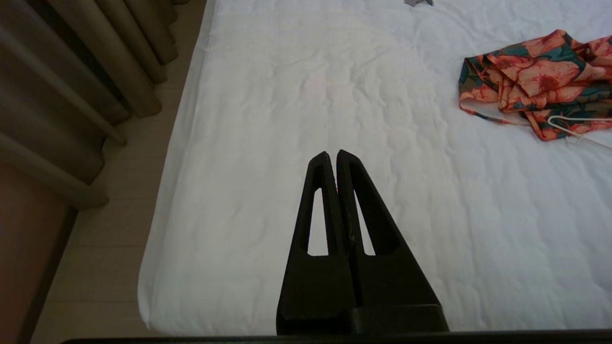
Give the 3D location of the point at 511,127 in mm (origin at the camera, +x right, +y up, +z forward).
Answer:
(435, 103, 648)

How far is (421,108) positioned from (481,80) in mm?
159

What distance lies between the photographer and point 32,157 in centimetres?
89.0

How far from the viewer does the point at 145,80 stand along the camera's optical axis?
1.407 m

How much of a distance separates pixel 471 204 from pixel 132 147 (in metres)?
1.415

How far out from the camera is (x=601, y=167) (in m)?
0.591

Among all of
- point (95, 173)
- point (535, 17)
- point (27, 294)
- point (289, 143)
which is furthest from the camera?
point (95, 173)

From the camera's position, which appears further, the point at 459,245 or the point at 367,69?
the point at 367,69

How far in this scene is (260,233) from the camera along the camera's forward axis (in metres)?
0.567

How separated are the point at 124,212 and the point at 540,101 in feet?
4.639

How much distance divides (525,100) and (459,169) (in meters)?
0.208

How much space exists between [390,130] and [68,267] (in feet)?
4.163

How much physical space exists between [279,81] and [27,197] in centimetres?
96.4

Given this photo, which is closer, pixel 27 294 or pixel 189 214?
pixel 189 214

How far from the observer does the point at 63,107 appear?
1128mm

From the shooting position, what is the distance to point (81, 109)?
1.123 metres

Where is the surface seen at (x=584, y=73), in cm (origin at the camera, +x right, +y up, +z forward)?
(54.8, 20.2, 60.4)

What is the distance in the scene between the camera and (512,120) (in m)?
0.652

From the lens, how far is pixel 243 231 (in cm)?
56.7

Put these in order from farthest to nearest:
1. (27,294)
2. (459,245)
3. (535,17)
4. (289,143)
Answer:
(27,294) → (535,17) → (289,143) → (459,245)

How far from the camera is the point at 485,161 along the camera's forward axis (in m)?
0.614

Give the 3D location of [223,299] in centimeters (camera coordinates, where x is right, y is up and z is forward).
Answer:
(-13.9, -20.6, 51.3)

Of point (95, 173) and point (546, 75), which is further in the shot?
point (95, 173)
